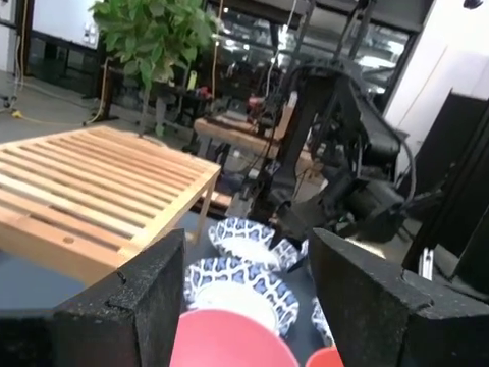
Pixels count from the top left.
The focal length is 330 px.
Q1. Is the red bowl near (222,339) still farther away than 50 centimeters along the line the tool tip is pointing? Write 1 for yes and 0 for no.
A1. 0

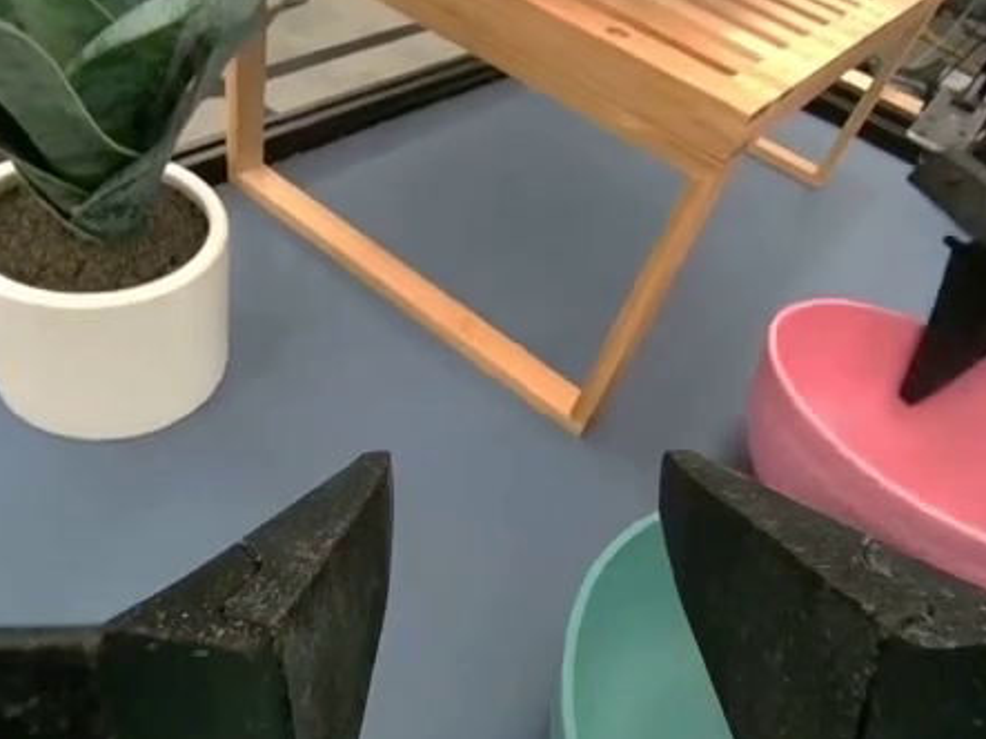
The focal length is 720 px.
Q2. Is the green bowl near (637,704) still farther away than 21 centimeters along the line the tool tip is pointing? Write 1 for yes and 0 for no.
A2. 0

